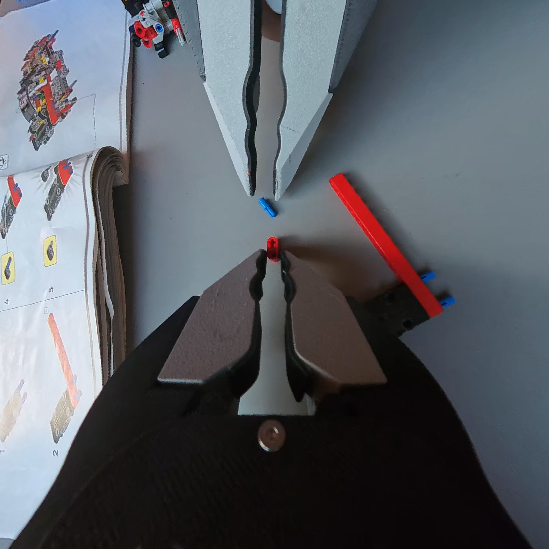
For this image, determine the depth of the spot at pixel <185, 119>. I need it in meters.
0.197

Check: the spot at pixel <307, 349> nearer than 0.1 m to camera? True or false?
true

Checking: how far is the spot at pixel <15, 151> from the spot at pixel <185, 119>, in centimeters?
18.8

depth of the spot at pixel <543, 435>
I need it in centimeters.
10.9

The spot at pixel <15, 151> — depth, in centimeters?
23.2

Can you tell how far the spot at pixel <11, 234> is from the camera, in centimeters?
18.6

